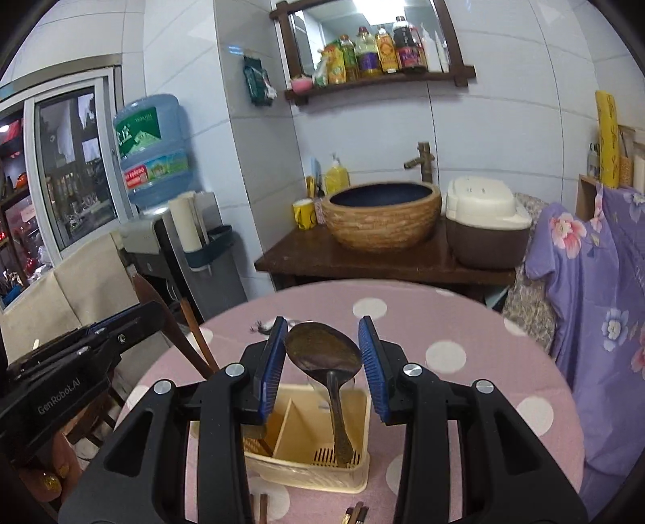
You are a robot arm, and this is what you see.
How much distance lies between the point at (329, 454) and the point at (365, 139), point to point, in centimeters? The distance separating the point at (329, 454) and the point at (365, 139) is roughly 100.2 cm.
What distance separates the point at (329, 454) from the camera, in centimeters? From the viewpoint of this photo, the point at (329, 454) is 22.7 cm away.
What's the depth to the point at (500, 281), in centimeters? From the viewpoint of this photo, the point at (500, 281) is 50.2 cm away.
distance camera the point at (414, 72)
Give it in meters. Measured from the camera, the point at (414, 72) is 0.622 m away.
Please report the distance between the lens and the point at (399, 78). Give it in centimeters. The depth of the point at (399, 78) is 67.5 cm.
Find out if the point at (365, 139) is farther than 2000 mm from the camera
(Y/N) N
